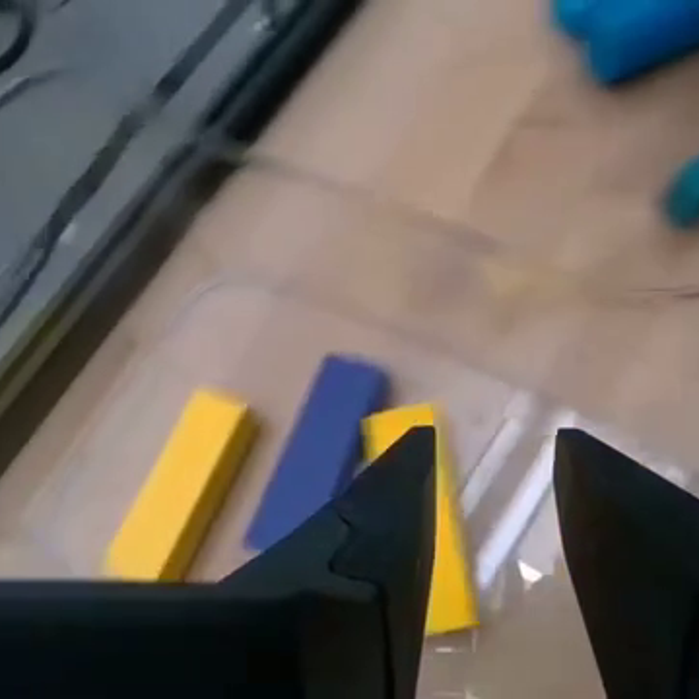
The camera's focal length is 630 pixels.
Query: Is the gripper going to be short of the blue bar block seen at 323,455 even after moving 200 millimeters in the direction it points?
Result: No.
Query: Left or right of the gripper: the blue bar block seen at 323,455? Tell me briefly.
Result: Left, as far as I can tell.
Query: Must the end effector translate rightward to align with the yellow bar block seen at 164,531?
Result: No.
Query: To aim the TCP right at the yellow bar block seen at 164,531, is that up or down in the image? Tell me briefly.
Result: Needs to go down.
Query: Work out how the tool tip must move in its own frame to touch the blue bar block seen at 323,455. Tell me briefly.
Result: Shift 51 millimeters left, 52 millimeters down and 98 millimeters forward.
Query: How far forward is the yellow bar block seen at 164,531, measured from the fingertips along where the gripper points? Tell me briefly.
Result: 90 millimeters from the fingertips.
